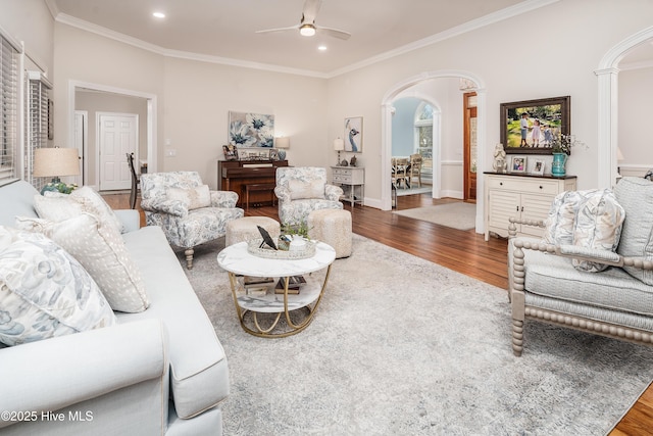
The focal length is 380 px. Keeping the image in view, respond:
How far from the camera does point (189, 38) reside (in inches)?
235

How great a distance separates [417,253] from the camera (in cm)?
423

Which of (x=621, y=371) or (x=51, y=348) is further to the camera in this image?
(x=621, y=371)

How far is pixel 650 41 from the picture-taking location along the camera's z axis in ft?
12.3

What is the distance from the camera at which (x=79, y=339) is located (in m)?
0.99

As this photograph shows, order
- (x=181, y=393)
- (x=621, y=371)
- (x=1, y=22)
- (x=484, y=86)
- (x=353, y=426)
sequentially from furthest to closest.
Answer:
1. (x=484, y=86)
2. (x=1, y=22)
3. (x=621, y=371)
4. (x=353, y=426)
5. (x=181, y=393)

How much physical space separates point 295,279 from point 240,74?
6088 millimetres

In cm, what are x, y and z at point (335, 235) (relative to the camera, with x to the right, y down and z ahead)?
(9, 18, 393)

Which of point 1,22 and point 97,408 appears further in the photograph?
point 1,22

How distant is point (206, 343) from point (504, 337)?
1.84 metres

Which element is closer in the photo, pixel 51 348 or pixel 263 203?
pixel 51 348

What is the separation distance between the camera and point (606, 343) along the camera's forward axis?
2199 millimetres

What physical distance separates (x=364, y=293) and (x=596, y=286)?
1.58m

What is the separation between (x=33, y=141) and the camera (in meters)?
3.93

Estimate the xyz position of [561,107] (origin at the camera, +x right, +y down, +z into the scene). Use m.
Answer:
(2.71, -1.27, 4.32)

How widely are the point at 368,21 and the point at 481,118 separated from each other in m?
2.07

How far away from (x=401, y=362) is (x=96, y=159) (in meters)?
9.97

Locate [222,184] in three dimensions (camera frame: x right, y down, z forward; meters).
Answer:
(-1.99, -0.65, 7.22)

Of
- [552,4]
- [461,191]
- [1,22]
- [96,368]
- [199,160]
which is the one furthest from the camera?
[461,191]

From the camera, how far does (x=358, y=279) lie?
3.37m

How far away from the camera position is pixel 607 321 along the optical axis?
73.2 inches

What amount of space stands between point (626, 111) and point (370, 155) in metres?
4.58

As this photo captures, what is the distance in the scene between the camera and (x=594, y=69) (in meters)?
4.04
